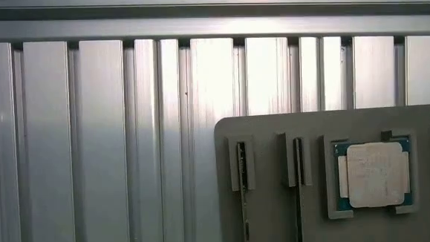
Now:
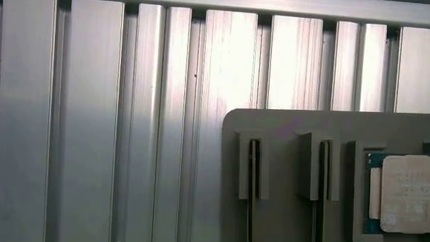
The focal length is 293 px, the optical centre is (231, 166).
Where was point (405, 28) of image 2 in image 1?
[355, 37]
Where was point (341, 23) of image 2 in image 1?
[302, 38]
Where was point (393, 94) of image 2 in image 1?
[352, 93]
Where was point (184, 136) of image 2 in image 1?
[182, 145]
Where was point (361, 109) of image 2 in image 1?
[326, 107]
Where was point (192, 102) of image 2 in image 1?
[186, 116]
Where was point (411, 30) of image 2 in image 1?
[361, 38]
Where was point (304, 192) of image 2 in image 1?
[285, 180]
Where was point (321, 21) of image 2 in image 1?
[285, 38]
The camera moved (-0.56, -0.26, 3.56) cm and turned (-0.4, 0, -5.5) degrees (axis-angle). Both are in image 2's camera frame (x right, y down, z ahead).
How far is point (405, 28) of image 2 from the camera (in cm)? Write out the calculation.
In image 1: (355, 37)
Lens distortion: small
Without the rotation = (355, 37) rotated by (0.4, 0, 5.5) degrees = (367, 47)
Parallax in x = 367 - 405 = -38 px
Pixels from centre = 367 - 231 = 136 px
Depth = (focal length * move right - pixels from centre * move ahead) / parallax = (293 * (-0.56) - 136 * 3.56) / (-38) = (-164.08 - 484.16) / (-38) = -648.24 / (-38) = 17.1 cm
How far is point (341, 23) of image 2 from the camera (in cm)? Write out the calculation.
In image 1: (302, 38)
Lens distortion: small
Without the rotation = (302, 38) rotated by (0.4, 0, 5.5) degrees = (314, 43)
Parallax in x = 314 - 341 = -27 px
Pixels from centre = 314 - 231 = 83 px
Depth = (focal length * move right - pixels from centre * move ahead) / parallax = (293 * (-0.56) - 83 * 3.56) / (-27) = (-164.08 - 295.48) / (-27) = -459.56 / (-27) = 17.0 cm
